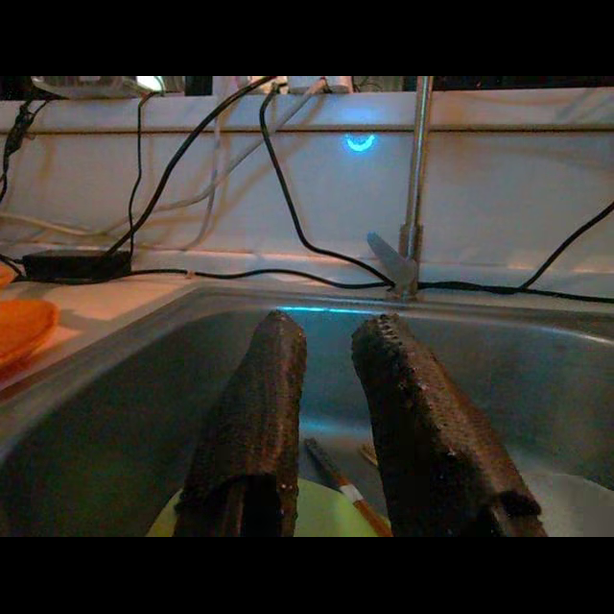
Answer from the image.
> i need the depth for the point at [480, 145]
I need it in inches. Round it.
17
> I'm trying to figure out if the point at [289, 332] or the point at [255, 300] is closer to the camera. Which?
point at [289, 332]
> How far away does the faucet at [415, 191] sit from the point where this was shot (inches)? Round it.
17
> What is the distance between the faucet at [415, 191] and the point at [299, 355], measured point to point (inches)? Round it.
15
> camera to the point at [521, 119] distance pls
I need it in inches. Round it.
16
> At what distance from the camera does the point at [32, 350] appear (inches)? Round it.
11
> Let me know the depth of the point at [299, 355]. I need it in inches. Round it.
3
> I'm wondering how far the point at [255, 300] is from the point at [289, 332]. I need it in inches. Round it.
15
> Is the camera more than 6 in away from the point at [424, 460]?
No
